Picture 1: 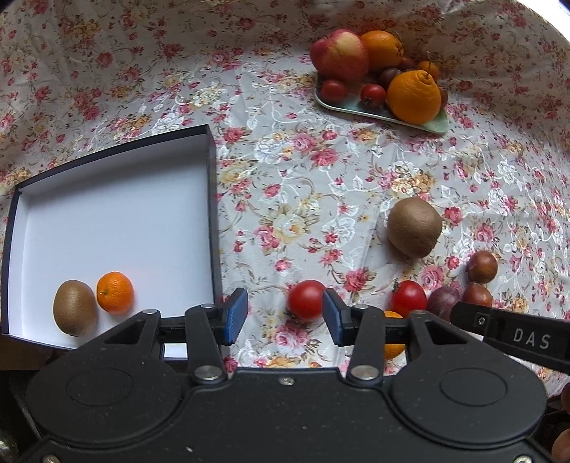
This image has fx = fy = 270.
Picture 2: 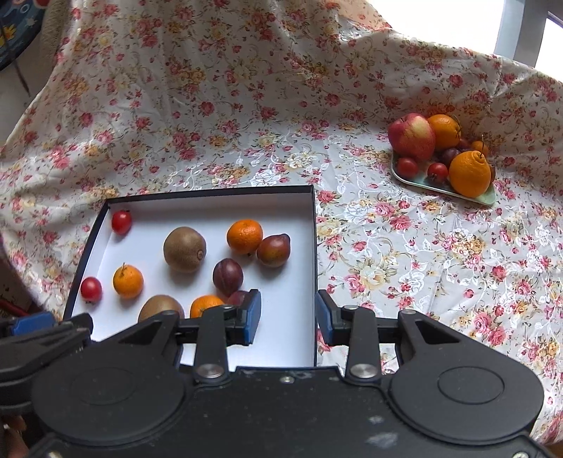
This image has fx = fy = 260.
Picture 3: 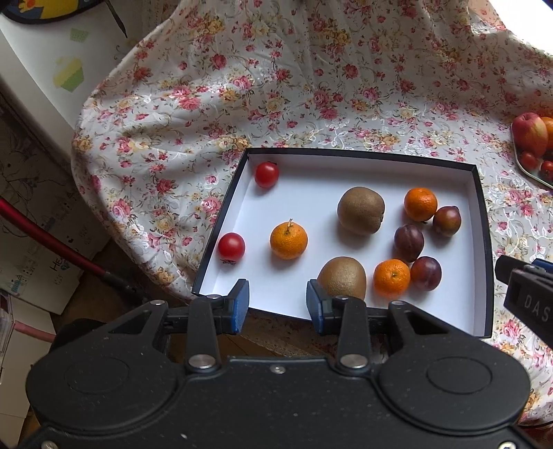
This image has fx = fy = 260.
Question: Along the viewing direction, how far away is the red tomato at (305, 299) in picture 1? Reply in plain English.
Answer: Roughly 8.1 inches from the viewpoint.

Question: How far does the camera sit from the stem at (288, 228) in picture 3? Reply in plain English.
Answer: It's about 11.1 inches away.

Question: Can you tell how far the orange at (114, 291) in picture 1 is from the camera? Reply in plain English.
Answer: About 7.9 inches from the camera.

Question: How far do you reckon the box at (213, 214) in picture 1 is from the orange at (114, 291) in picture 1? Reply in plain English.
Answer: 4.7 inches

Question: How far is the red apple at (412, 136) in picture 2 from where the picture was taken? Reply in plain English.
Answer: The depth is 12.9 inches.

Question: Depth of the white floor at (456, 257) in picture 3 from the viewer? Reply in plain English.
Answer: 9.8 inches or so.

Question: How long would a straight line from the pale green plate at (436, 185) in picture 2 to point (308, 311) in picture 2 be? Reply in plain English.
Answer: My estimate is 10.5 inches.

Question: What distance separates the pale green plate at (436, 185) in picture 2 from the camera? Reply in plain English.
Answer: Roughly 13.7 inches.

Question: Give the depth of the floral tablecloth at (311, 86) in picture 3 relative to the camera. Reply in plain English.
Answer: Depth: 15.3 inches.

